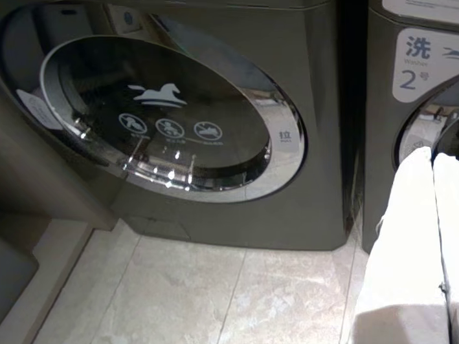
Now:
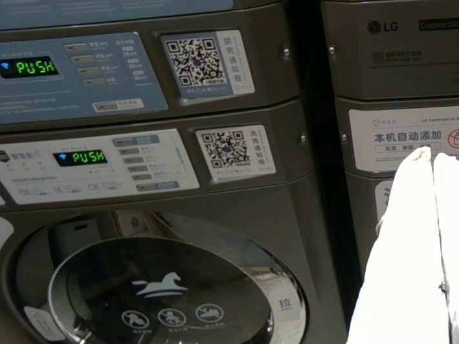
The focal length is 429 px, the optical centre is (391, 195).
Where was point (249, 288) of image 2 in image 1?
[248, 110]
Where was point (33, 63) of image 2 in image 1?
out of view
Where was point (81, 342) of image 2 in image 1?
[81, 135]
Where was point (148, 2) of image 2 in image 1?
out of view
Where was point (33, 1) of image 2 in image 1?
out of view
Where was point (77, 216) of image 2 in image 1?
[64, 1]
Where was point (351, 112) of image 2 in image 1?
out of view
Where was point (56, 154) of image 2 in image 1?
out of view
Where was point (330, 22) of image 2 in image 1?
out of view
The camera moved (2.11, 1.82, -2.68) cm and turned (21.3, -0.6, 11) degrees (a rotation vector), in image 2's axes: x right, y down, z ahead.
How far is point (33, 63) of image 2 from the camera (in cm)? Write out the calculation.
Same point in image 1: out of view, so can't triangulate
Depth ≈ 53.0 cm
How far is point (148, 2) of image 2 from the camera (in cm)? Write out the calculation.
Same point in image 1: out of view, so can't triangulate
Depth ≈ 50.2 cm
